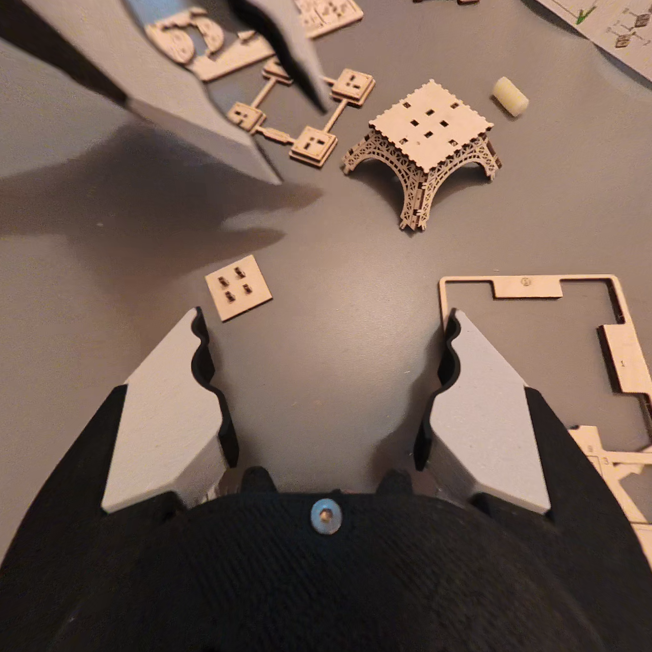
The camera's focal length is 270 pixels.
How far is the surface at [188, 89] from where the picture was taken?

4.1 inches

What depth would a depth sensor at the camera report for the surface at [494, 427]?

2.8 inches

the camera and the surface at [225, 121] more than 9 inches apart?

no

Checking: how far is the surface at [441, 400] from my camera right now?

3.0 inches

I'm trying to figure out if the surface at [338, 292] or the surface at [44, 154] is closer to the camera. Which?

the surface at [338, 292]

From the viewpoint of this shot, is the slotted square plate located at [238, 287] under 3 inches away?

no

